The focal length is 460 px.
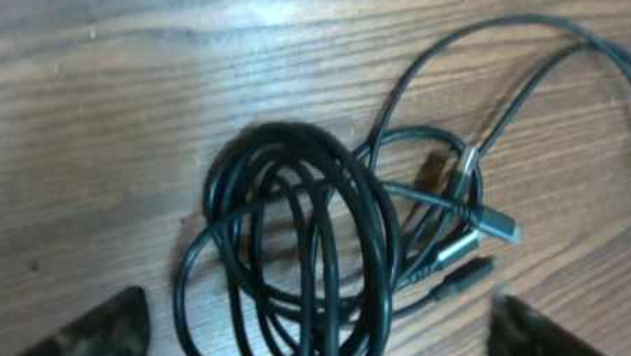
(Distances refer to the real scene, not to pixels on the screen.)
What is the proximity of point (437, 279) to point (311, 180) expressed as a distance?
0.369 ft

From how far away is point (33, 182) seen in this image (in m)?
0.184

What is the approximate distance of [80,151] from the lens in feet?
0.610

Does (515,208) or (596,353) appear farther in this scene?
(515,208)

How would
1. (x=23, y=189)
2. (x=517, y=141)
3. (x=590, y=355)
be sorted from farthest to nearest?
(x=517, y=141)
(x=23, y=189)
(x=590, y=355)

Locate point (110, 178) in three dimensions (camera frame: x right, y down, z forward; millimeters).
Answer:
(-85, 0, 191)

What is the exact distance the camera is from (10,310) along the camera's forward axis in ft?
0.627

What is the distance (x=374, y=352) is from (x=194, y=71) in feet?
0.434

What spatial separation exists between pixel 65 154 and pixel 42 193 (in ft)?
0.060

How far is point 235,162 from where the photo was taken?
0.196 meters

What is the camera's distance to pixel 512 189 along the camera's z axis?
24.9cm

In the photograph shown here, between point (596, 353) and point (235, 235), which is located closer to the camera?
point (596, 353)

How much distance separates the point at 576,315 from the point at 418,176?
5.83 inches

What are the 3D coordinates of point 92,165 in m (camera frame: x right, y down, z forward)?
(-0.091, -0.005, 0.188)

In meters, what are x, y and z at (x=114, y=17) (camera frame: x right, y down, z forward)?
(-0.080, -0.064, 0.179)

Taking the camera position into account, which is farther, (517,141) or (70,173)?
(517,141)

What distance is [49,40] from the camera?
0.574ft

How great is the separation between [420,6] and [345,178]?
0.333ft

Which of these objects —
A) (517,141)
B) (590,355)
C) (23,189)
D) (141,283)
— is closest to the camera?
(590,355)

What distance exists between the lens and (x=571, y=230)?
0.266m

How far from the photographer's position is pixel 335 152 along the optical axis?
0.177m

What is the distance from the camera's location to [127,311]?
0.087m

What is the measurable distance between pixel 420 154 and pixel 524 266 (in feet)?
0.321
